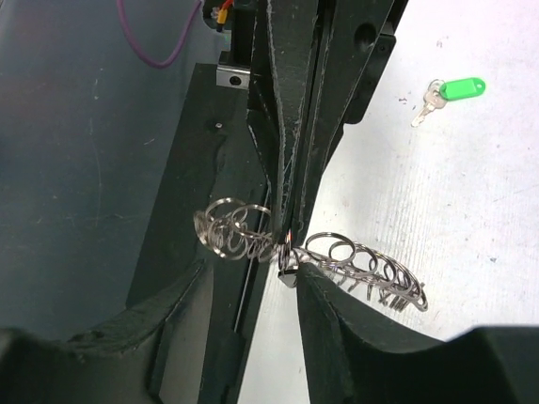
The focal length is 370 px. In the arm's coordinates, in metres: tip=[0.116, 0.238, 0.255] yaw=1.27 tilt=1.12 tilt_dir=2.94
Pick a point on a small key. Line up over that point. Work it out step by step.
Small key: pixel (434, 101)
Going straight down, the gripper lands at: (303, 298)
Offset right in the image ≈ 0.152 m
Offset up in the image ≈ 0.218 m
Image right, in the arm's axes = (cos(yaw), sin(yaw)) = (cos(1.27), sin(1.27)) = (0.296, 0.955)
Image up, in the arm's axes = (-sin(yaw), cos(yaw)) = (-0.955, 0.296)
Move = offset right × image right + offset up × image up = 0.152 × (0.296, 0.955) + 0.218 × (-0.955, 0.296) = (-0.163, 0.210) m
Goal = tip + move = (0.116, 0.238) + (-0.163, 0.210) = (-0.047, 0.448) m
Distance to move = √((-0.163)² + 0.210²) = 0.266 m
Already lined up (within 0.02 m)? 0.266 ≥ 0.02, so no
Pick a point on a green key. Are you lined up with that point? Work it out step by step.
Green key: pixel (465, 88)
Going straight down, the gripper lands at: (303, 298)
Offset right in the image ≈ 0.185 m
Offset up in the image ≈ 0.228 m
Image right, in the arm's axes = (cos(yaw), sin(yaw)) = (cos(1.27), sin(1.27)) = (0.296, 0.955)
Image up, in the arm's axes = (-sin(yaw), cos(yaw)) = (-0.955, 0.296)
Move = offset right × image right + offset up × image up = 0.185 × (0.296, 0.955) + 0.228 × (-0.955, 0.296) = (-0.163, 0.244) m
Goal = tip + move = (0.116, 0.238) + (-0.163, 0.244) = (-0.047, 0.482) m
Distance to move = √((-0.163)² + 0.244²) = 0.293 m
Lined up (within 0.02 m)? 0.293 ≥ 0.02, so no
